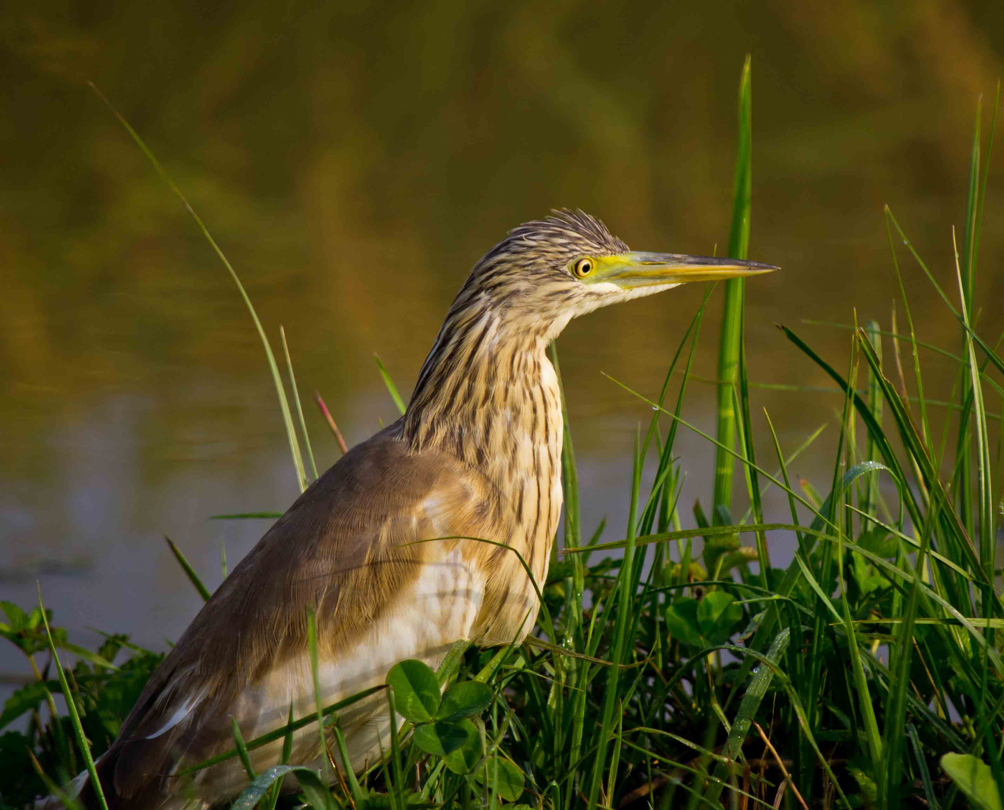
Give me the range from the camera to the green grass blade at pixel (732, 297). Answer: 0.644 m.
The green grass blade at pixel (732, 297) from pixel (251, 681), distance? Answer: 0.253 m.
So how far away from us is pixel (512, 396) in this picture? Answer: 0.609 m.
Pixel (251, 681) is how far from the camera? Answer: 0.556 m.
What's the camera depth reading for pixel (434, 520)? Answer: 0.566 m.
